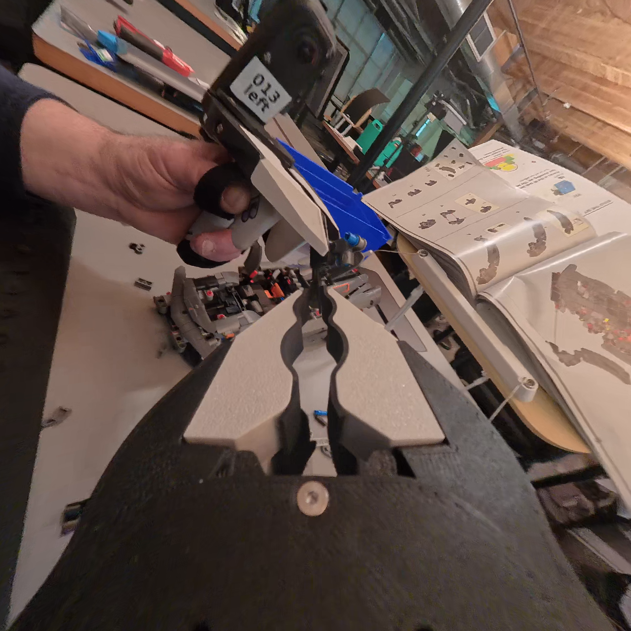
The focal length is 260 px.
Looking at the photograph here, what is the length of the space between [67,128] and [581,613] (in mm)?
327

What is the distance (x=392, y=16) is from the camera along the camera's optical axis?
4854mm

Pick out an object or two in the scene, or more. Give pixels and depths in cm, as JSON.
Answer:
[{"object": "large grey lego model", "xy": [218, 307], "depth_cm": 28.9}, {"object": "open instruction booklet", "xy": [512, 239], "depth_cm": 33.2}]

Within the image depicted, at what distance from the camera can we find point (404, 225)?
39.1 cm

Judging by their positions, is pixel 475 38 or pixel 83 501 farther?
pixel 475 38

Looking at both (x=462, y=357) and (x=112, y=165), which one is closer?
(x=112, y=165)

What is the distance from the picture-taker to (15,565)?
0.459ft

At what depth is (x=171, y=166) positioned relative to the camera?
18.5cm

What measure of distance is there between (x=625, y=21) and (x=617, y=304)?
18.514ft

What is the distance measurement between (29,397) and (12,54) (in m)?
1.226

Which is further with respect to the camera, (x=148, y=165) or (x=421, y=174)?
(x=421, y=174)

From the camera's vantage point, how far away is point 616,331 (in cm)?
27.7

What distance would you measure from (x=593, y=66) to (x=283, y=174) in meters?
6.685

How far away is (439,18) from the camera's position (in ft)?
14.084

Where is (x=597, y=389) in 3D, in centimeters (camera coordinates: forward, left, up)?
(25.6, -27.3, -7.2)

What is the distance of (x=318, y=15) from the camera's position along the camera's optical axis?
0.561ft

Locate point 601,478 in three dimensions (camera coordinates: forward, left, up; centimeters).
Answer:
(35.4, -38.2, -21.7)

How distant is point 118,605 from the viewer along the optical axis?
38 mm
